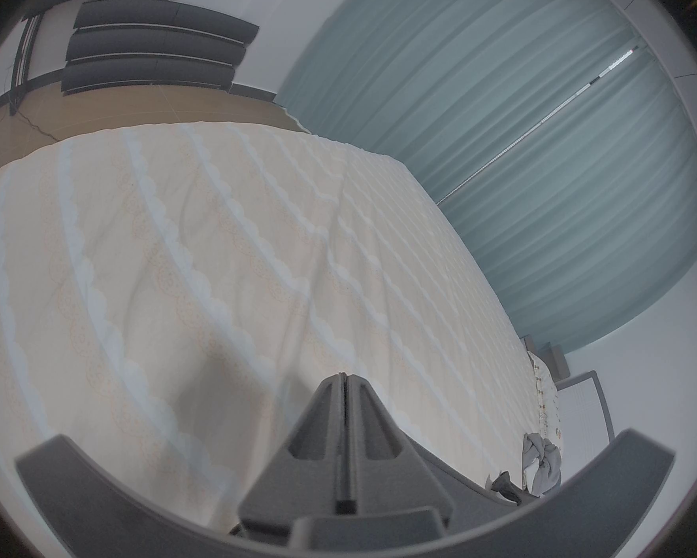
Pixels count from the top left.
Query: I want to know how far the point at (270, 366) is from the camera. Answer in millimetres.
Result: About 147 mm.
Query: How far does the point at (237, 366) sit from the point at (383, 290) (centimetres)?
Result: roughly 21.2 cm
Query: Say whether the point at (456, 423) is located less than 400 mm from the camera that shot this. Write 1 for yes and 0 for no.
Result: 1
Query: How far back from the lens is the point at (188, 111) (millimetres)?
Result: That's 739 mm.
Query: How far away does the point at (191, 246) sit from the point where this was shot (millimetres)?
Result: 148 mm, roughly.
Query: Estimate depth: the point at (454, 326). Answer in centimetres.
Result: 40.5 cm or so.
